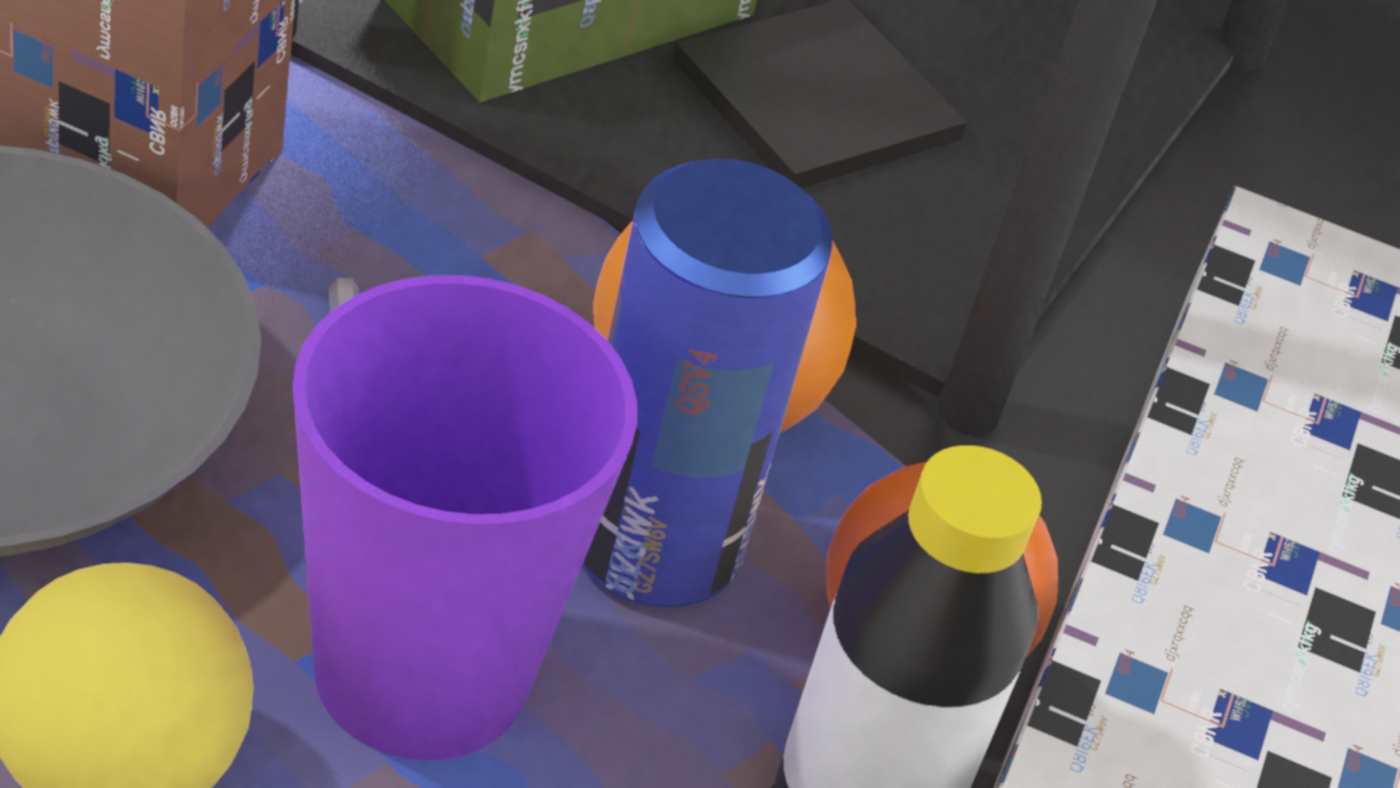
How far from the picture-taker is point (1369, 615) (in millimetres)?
722

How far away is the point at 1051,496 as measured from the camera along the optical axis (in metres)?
0.808

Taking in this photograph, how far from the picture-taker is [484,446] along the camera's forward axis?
0.696 meters

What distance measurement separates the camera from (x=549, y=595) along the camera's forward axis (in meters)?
0.650

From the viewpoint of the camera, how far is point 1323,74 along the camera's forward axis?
998mm

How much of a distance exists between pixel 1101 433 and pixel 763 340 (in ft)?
0.665

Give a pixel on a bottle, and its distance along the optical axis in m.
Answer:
[923,635], 0.625 m

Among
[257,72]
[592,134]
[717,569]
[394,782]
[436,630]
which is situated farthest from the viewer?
[592,134]

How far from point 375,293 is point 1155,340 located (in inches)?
12.67

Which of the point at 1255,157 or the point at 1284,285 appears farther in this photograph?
the point at 1255,157

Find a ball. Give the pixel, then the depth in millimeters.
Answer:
(122,683), 619 millimeters

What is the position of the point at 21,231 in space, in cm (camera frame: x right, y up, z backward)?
(-20.8, 5.0, -78.0)

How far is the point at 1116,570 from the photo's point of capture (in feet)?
2.351

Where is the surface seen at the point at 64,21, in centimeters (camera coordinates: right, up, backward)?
(-19.1, 11.2, -76.3)

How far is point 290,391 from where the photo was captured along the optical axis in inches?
30.75

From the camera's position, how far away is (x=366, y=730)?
0.688 meters

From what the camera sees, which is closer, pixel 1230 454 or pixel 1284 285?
pixel 1230 454

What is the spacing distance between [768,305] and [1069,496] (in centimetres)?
19.0

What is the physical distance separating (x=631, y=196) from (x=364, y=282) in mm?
100
